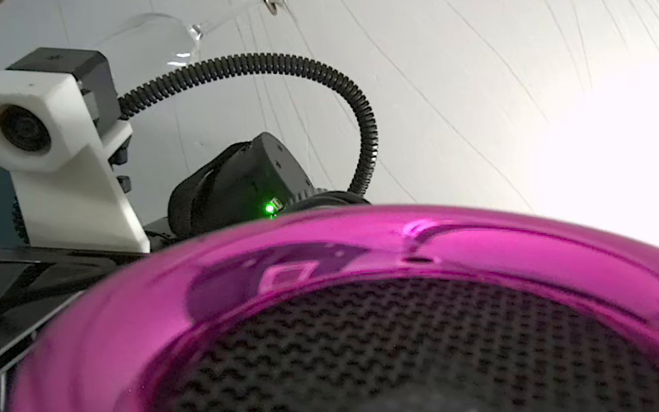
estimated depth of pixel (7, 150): 226 millimetres
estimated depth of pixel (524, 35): 652 millimetres
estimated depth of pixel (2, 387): 223 millimetres
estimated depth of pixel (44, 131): 223 millimetres
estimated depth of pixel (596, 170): 694 millimetres
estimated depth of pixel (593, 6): 638 millimetres
